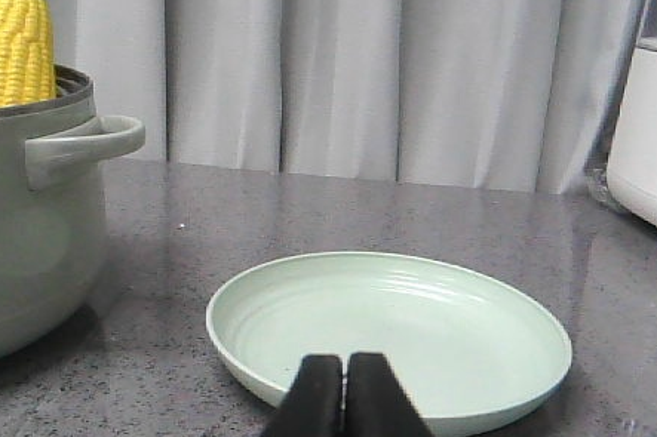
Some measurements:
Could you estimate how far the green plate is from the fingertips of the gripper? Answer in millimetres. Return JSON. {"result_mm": 318}
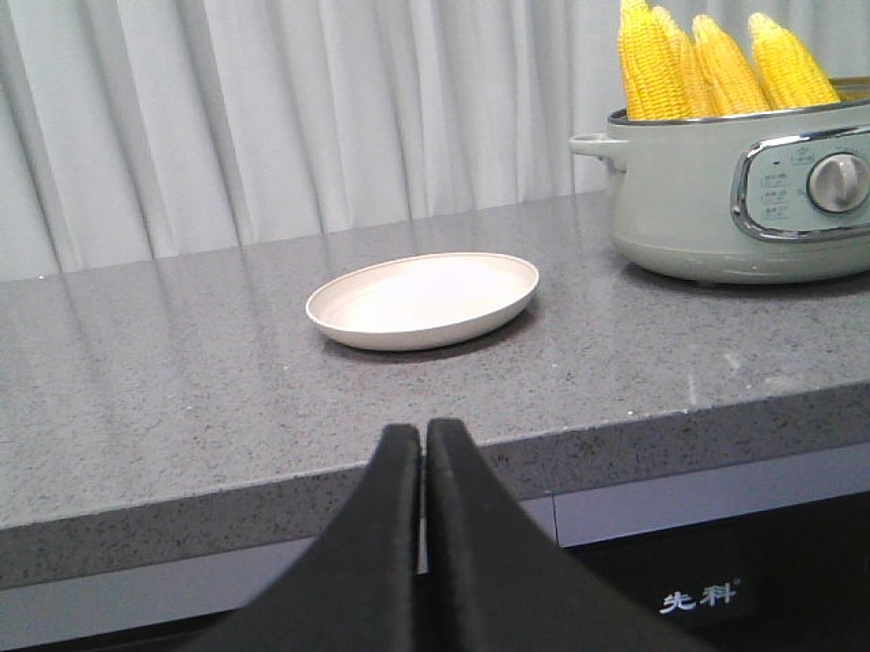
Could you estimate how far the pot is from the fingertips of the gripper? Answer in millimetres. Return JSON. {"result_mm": 440}
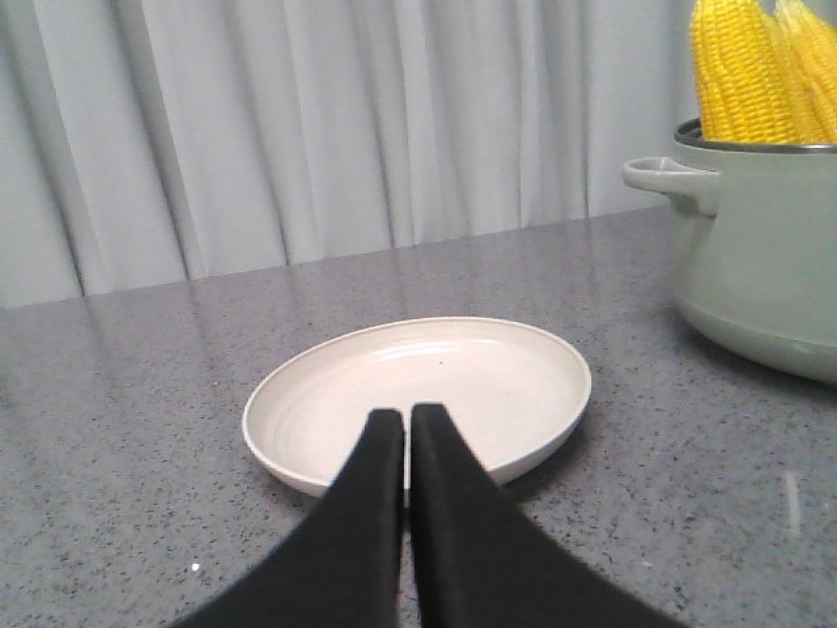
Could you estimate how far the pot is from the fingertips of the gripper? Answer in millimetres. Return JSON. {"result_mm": 296}
